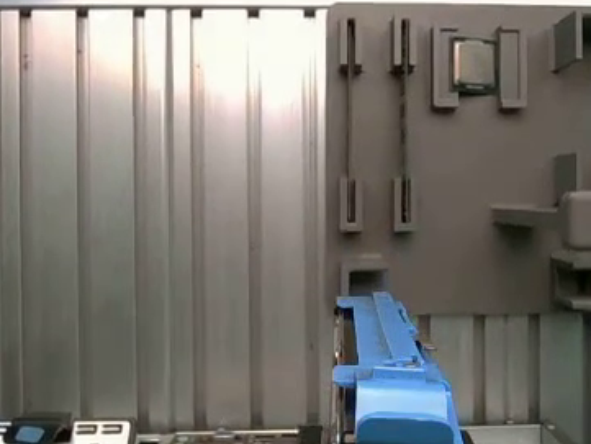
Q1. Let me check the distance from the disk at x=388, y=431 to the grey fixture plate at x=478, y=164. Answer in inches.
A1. 14.2

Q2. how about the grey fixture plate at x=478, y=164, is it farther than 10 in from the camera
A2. yes

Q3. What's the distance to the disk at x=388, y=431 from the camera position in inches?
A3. 4.5

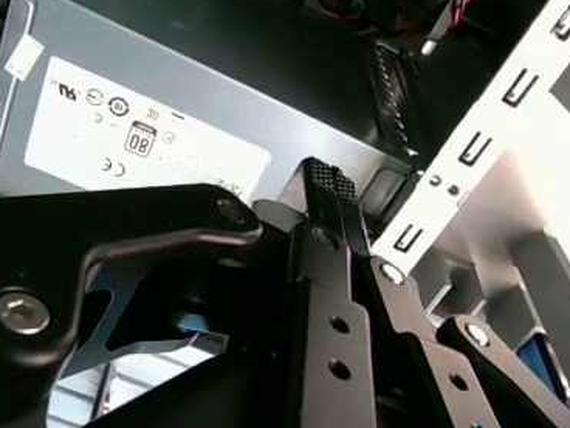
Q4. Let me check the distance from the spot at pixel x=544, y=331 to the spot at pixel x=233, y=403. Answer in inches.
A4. 12.6

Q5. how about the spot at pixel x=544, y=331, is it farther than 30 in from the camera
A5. no

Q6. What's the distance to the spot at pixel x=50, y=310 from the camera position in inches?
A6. 2.9

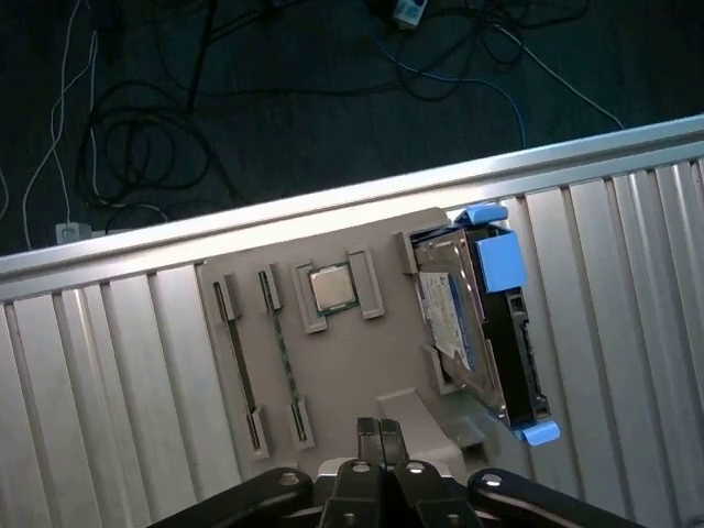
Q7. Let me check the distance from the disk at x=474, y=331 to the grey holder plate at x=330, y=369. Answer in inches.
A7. 6.4

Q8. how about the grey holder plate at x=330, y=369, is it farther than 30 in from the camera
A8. no

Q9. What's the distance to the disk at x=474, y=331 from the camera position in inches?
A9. 9.0

